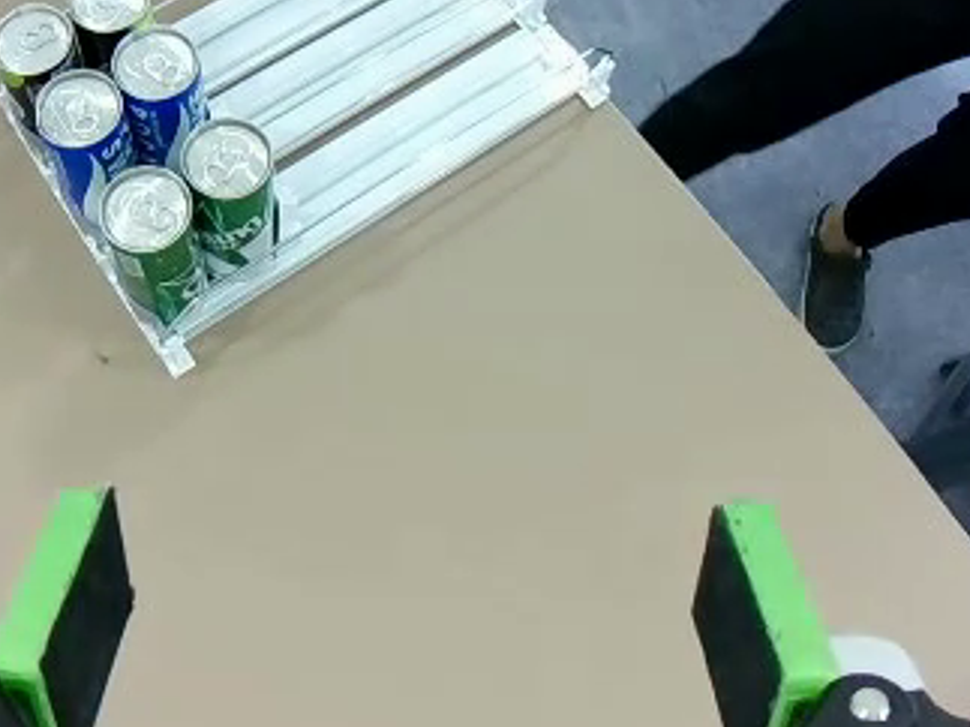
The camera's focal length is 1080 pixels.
The green can @ x=145, y=205 and the rack @ x=385, y=58: which of them is farther from the lens?
The rack
Looking at the green can @ x=145, y=205, how wide is it (m)?
0.045 m
Between the blue can @ x=160, y=73 and the rack @ x=385, y=58, what's the distance (m)?
0.220 m
